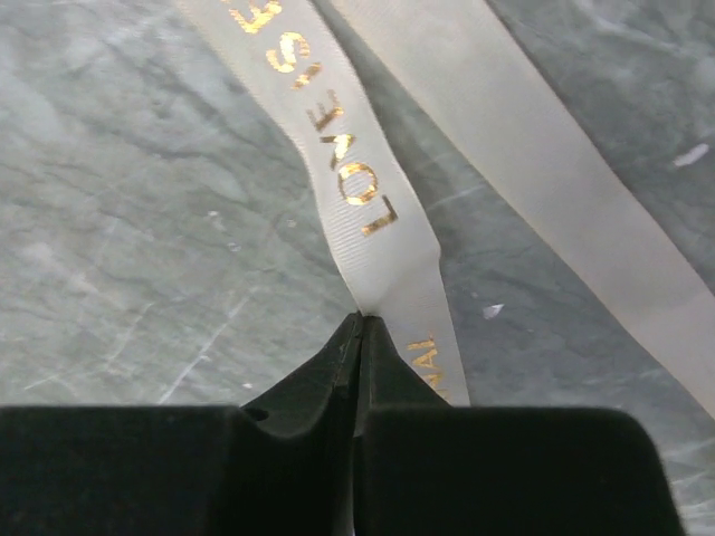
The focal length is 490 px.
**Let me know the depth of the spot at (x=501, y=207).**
About 12.9 cm

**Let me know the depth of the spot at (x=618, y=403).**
About 16.5 cm

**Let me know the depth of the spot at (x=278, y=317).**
About 15.5 cm

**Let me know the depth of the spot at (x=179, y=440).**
About 3.3 cm

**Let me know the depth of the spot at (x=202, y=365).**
About 16.9 cm

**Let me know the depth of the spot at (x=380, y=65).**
About 11.3 cm

